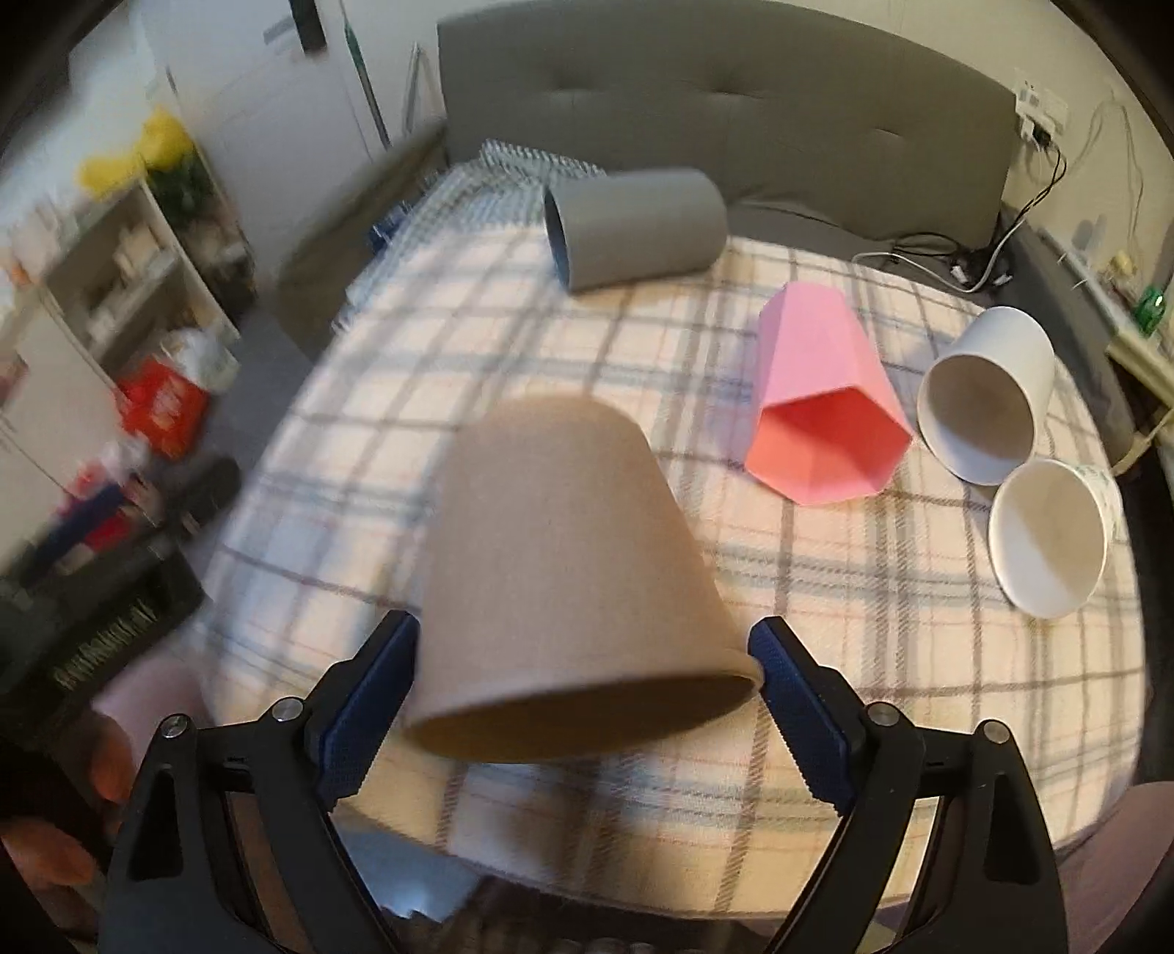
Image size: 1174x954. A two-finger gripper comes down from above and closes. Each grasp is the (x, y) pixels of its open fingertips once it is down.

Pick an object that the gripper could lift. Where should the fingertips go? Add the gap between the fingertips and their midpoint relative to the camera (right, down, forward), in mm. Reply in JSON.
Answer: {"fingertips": [[727, 342], [907, 418]], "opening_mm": 87, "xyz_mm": [99, -48, 169]}

